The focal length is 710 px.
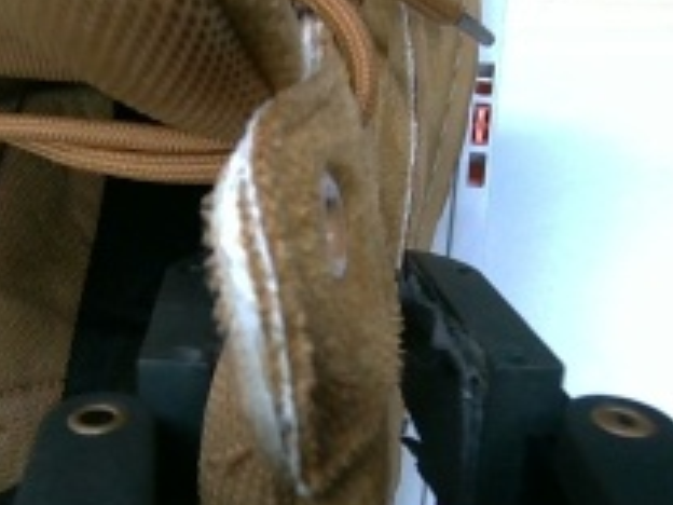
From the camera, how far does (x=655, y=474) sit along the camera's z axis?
0.067 metres

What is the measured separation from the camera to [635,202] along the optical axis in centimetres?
36.5

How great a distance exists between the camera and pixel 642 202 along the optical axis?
1.198 feet

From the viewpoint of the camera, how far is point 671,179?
1.199 ft

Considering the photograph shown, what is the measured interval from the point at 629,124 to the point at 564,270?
0.081 meters

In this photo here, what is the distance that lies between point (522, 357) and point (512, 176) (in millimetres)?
308

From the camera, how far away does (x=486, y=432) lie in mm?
76

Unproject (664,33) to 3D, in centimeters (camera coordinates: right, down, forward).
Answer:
(16.5, -11.1, 37.8)

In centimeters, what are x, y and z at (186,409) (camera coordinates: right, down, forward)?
(-1.6, 1.7, 7.2)

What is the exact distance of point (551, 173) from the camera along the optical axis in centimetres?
37.1

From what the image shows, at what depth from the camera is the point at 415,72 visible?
0.421ft

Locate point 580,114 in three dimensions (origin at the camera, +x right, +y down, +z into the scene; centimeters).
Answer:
(12.2, -7.0, 37.4)

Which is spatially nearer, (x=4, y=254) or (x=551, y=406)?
(x=551, y=406)

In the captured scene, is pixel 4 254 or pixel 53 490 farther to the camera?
pixel 4 254

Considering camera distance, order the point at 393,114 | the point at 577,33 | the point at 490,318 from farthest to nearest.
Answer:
the point at 577,33
the point at 393,114
the point at 490,318

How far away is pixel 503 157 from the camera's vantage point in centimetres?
37.5

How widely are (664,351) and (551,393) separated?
1.018 feet

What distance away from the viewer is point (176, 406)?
0.237 feet

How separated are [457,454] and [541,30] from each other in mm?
347

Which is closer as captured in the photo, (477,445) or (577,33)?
(477,445)

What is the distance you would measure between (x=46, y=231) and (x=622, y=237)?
0.974 feet

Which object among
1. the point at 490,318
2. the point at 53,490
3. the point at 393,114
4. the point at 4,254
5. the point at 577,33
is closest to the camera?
the point at 53,490

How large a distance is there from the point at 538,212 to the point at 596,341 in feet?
0.227
